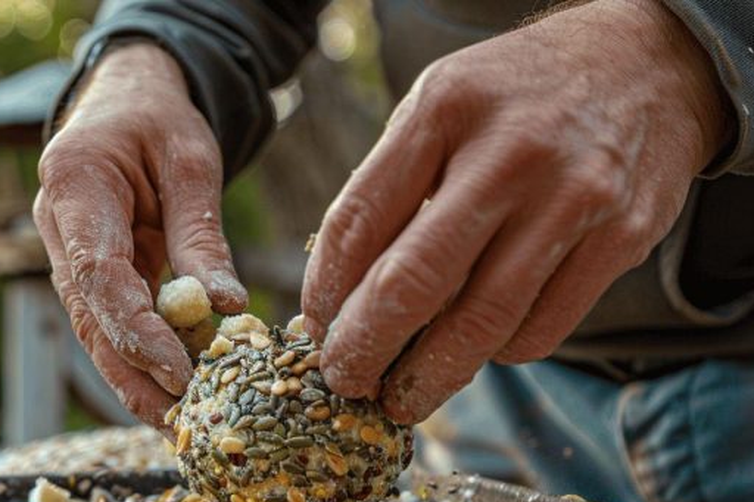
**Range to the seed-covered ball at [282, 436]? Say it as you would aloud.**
five hundred ninety-seven millimetres

